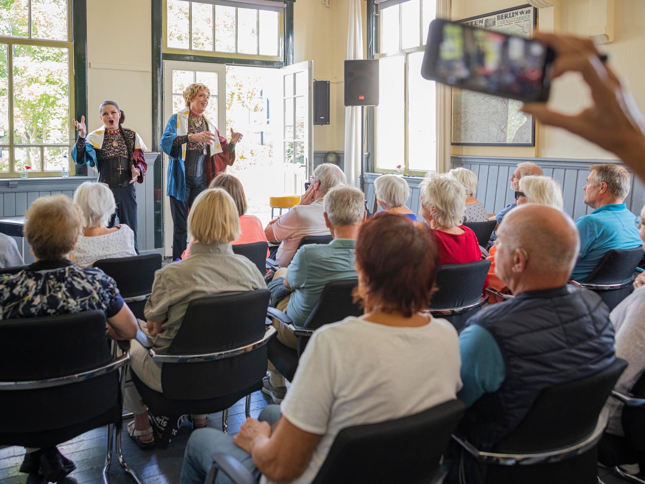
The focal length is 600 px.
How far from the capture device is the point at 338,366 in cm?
126

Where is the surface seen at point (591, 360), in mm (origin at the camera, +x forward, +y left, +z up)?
(1533, -682, -300)

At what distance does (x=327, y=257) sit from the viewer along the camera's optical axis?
8.61 feet

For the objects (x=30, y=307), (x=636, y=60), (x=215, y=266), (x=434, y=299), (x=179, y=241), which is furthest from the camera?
(x=179, y=241)

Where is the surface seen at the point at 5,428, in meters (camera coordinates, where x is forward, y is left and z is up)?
(1.95, 1.04, -0.61)

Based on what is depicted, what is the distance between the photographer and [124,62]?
22.8ft

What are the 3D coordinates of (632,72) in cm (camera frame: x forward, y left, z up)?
(504, -258, 141)

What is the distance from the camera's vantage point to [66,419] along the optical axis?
2.01 meters

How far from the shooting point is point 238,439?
1577mm

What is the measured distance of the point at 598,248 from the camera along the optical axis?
330 centimetres

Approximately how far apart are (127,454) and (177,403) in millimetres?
562

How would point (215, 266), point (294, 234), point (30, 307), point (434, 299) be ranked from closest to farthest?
point (30, 307) < point (215, 266) < point (434, 299) < point (294, 234)

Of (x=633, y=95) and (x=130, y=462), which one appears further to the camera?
(x=633, y=95)

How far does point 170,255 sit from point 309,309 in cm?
521

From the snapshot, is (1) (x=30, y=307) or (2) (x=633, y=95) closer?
(1) (x=30, y=307)

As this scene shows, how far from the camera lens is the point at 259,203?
39.9ft

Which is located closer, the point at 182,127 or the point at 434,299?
the point at 434,299

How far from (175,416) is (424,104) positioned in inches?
227

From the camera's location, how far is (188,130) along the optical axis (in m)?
5.71

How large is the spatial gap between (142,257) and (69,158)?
14.5 ft

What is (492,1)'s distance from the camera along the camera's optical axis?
623 cm

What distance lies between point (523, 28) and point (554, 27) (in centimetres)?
47

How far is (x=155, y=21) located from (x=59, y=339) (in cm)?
605
